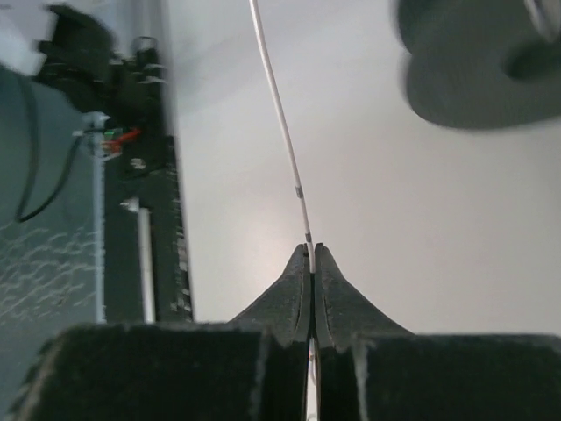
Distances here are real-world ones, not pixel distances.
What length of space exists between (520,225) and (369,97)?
200mm

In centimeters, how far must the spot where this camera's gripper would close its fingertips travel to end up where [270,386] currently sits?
11.3

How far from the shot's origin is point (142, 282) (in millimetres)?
458

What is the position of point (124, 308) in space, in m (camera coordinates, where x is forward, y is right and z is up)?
(0.456, -0.179, -0.114)

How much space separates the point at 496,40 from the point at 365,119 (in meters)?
0.174

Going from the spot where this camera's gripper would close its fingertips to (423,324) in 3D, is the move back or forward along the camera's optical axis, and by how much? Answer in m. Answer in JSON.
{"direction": "forward", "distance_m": 0.169}

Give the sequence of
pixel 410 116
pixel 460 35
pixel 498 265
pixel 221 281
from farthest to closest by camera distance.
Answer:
pixel 221 281
pixel 410 116
pixel 498 265
pixel 460 35

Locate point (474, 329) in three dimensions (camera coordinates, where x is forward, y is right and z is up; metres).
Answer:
(0.300, 0.162, -0.099)

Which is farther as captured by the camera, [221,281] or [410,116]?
[221,281]

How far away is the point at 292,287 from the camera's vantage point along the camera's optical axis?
100mm

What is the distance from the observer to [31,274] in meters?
0.540

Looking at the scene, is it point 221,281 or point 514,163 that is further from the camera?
point 221,281

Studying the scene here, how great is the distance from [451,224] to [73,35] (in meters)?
0.429

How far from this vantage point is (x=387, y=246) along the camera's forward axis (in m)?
0.351

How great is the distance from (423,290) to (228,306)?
0.657ft

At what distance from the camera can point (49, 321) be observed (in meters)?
0.501

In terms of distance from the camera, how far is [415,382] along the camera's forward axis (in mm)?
30

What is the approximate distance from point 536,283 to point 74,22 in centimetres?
51.4

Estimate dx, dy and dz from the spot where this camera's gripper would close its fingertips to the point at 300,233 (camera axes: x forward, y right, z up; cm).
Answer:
(24.4, 0.8, -0.7)

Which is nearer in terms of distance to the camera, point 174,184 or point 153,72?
point 174,184

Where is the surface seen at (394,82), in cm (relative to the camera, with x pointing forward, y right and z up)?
(39.6, 12.2, 13.8)

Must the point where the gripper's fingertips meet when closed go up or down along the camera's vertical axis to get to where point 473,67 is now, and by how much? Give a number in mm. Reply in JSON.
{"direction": "up", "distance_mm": 118}

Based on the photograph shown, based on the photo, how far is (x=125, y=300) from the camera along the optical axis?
0.459 metres

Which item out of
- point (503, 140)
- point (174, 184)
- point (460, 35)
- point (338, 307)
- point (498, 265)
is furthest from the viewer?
point (174, 184)

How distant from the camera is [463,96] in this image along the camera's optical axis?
28.4 cm

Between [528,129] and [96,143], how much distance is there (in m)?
0.542

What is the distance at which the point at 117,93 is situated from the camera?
0.477 m
